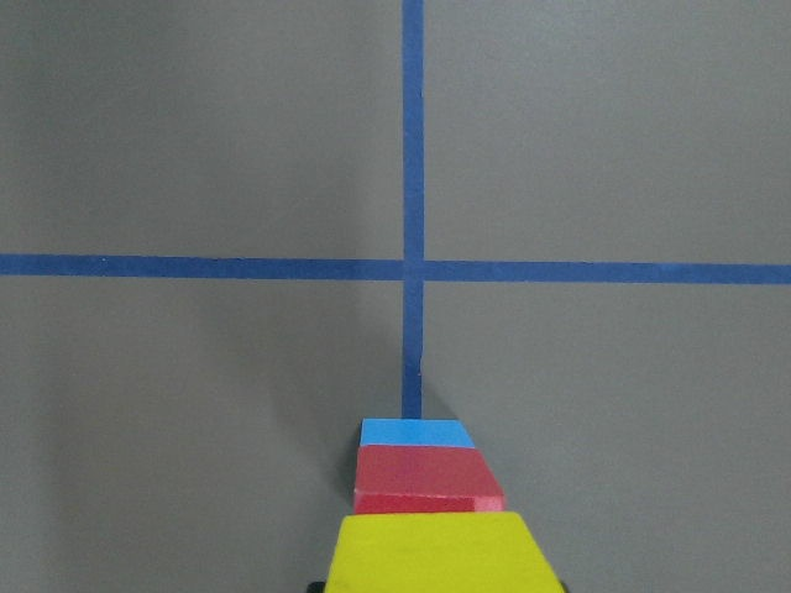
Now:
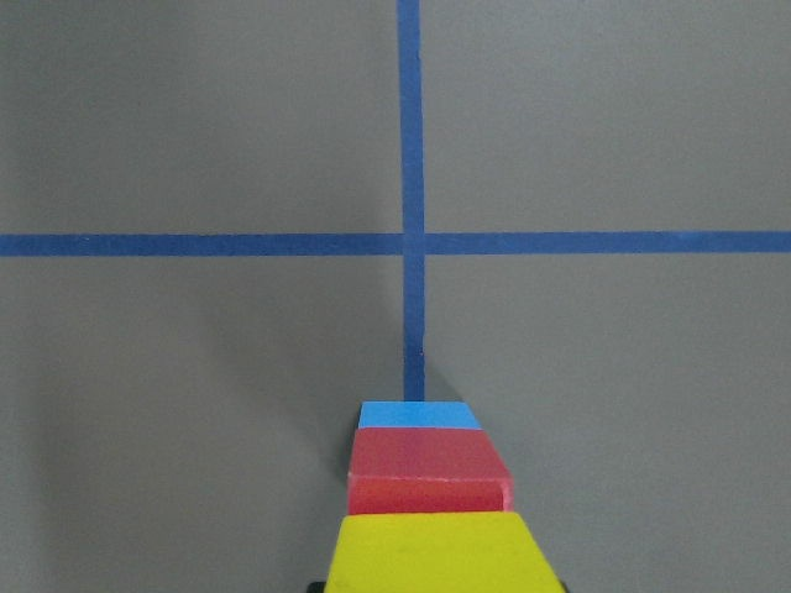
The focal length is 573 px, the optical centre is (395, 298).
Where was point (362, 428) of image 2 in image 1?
[364, 445]
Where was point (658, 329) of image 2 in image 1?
[641, 354]
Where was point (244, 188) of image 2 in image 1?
[254, 214]
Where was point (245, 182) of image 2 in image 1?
[255, 209]
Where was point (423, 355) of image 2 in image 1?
[420, 375]
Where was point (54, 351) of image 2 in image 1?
[68, 366]
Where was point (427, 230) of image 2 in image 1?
[426, 257]
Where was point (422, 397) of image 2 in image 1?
[419, 415]
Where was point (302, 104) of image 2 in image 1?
[311, 137]
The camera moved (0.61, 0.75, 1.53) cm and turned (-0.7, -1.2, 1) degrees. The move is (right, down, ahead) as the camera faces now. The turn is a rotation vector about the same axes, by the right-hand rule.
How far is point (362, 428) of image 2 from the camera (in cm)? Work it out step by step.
Same point in image 1: (364, 445)
Lens distortion: small
Corrected for the turn = (364, 445) rotated by (0.7, 1.2, -1) degrees = (379, 438)
Shift in x = 379 - 362 = 17 px
Pixels from centre = 379 - 395 = -16 px
Depth = (focal length * move right - pixels from centre * move ahead) / shift = (573 * 0.61 - (-16) * 1.53) / 17 = (349.53 - (-24.48)) / 17 = 374.01 / 17 = 22.0 cm
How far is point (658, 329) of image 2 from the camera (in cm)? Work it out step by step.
Same point in image 1: (641, 354)
Lens distortion: small
Corrected for the turn = (641, 354) rotated by (0.7, 1.2, -1) degrees = (656, 343)
Shift in y = 343 - 329 = 14 px
Pixels from centre = 343 - 298 = 45 px
Depth = (focal length * move down - pixels from centre * move ahead) / shift = (573 * 0.75 - 45 * 1.53) / 14 = (429.75 - 68.85) / 14 = 360.9 / 14 = 25.8 cm
